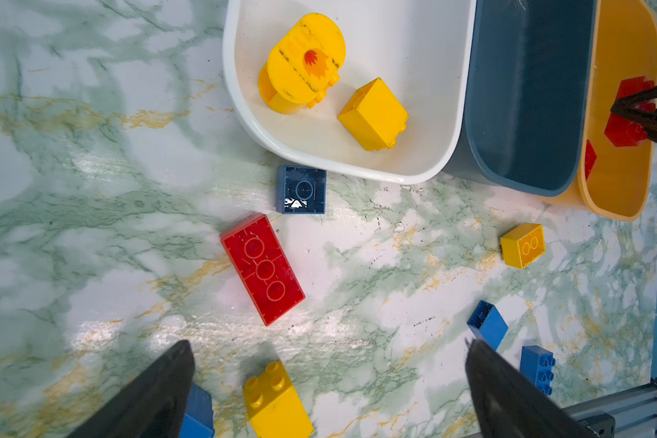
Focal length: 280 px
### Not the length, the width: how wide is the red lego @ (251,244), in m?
Approximately 0.031 m

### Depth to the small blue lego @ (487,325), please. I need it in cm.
Approximately 29.7 cm

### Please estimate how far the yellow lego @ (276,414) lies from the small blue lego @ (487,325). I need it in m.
Approximately 0.232 m

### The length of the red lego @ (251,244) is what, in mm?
Approximately 66 mm

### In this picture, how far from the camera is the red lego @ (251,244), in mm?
Approximately 188 mm

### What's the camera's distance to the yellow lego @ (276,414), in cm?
Approximately 18.4 cm

